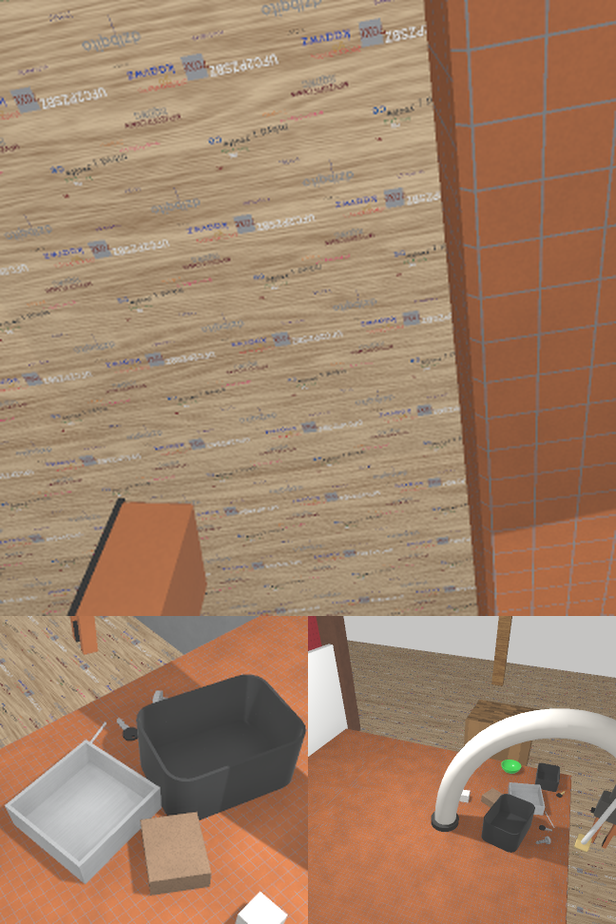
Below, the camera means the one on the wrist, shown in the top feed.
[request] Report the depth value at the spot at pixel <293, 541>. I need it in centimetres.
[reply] 158.9 centimetres
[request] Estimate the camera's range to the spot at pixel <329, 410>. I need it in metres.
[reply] 1.285 metres
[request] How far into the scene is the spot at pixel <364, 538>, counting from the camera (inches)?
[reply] 62.1 inches
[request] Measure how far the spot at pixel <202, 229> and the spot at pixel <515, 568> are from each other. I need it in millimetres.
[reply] 925 millimetres
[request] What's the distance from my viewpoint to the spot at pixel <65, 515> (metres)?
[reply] 1.524 metres
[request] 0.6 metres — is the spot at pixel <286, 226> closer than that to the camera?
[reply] No
